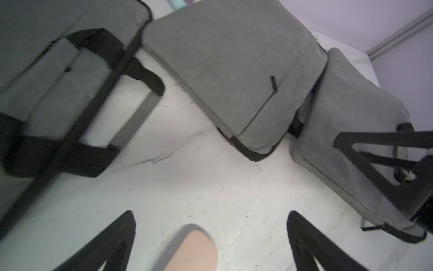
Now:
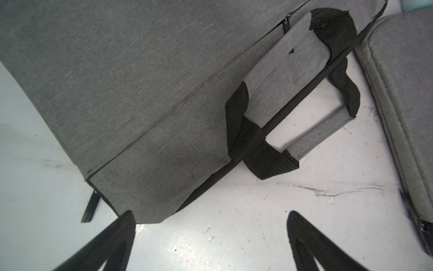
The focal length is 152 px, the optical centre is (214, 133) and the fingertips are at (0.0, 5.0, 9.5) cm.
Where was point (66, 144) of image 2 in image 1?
out of view
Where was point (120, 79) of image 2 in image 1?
out of view
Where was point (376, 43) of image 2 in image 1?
[148, 41]
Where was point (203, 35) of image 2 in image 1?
out of view
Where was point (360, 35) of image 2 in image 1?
[136, 39]
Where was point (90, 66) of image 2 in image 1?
out of view
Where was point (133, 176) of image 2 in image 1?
out of view
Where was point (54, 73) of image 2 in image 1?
out of view
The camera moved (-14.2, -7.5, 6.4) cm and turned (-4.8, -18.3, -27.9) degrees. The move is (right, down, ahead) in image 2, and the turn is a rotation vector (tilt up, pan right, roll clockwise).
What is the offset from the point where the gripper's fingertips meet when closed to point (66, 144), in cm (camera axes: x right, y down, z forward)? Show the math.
Match in image 1: out of view, so can't triangulate
Estimated depth ≈ 12.4 cm
Right of the camera = (x − centre x) × depth ÷ focal length = (66 − 214) × 12.4 ÷ 152 = -12.1 cm
Down from the camera = (y − centre y) × depth ÷ focal length = (144 − 133) × 12.4 ÷ 152 = 0.9 cm
Offset = (right, down, depth) − fingertips = (-12.1, 0.9, 12.4) − (0.0, 5.0, 9.5) = (-12.1, -4.1, 2.9) cm
Would closing now pinch that exact spot? no
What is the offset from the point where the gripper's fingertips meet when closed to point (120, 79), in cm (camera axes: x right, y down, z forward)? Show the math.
Match in image 1: out of view, so can't triangulate
Estimated depth ≈ 13.3 cm
Right of the camera ≈ -8.2 cm
Down from the camera ≈ -4.5 cm
Offset = (right, down, depth) − fingertips = (-8.2, -4.5, 13.3) − (0.0, 5.0, 9.5) = (-8.2, -9.5, 3.8) cm
Would closing now pinch that exact spot? no
